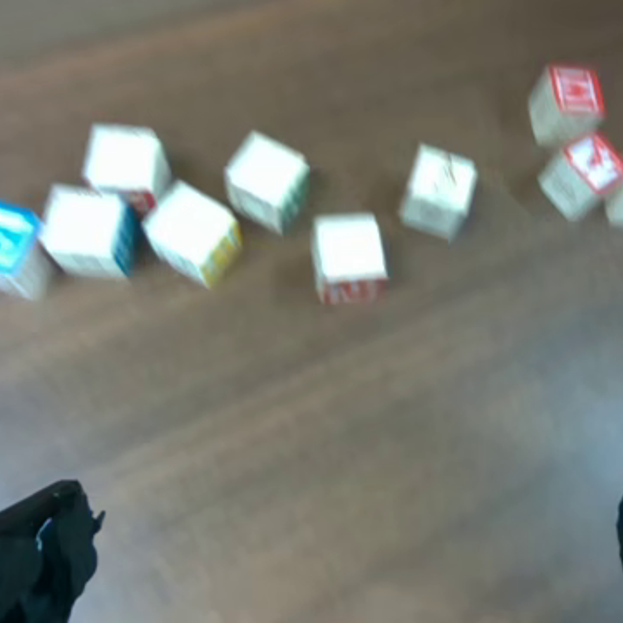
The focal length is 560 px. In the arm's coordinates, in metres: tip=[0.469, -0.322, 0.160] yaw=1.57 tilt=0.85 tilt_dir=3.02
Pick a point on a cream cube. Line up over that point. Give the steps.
Cream cube: pixel (267, 170)
Spot straight below the gripper: (311, 528)
Gap right in the image ≈ -0.031 m
Gap up in the image ≈ 0.167 m
Image right, in the arm's axes = (cos(yaw), sin(yaw)) = (cos(1.57), sin(1.57)) = (0.001, 1.000)
Image up, in the arm's axes = (-sin(yaw), cos(yaw)) = (-1.000, 0.001)
Move = gap right · image right + gap up · image up = -0.031 · (0.001, 1.000) + 0.167 · (-1.000, 0.001) = (-0.167, -0.031) m
Goal = tip + move = (0.469, -0.322) + (-0.167, -0.031) = (0.302, -0.353) m
Length of the move = √((-0.167)² + (-0.031)²) = 0.170 m
Lined up to begin with (within 0.02 m)? 0.170 ≥ 0.02, so no
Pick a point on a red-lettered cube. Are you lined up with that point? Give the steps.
Red-lettered cube: pixel (348, 248)
Spot straight below the gripper: (311, 528)
Gap right in the image ≈ 0.010 m
Gap up in the image ≈ 0.126 m
Image right, in the arm's axes = (cos(yaw), sin(yaw)) = (cos(1.57), sin(1.57)) = (0.001, 1.000)
Image up, in the arm's axes = (-sin(yaw), cos(yaw)) = (-1.000, 0.001)
Move = gap right · image right + gap up · image up = 0.010 · (0.001, 1.000) + 0.126 · (-1.000, 0.001) = (-0.126, 0.010) m
Goal = tip + move = (0.469, -0.322) + (-0.126, 0.010) = (0.343, -0.312) m
Length of the move = √((-0.126)² + 0.010²) = 0.126 m
Lined up (within 0.02 m)? 0.126 ≥ 0.02, so no
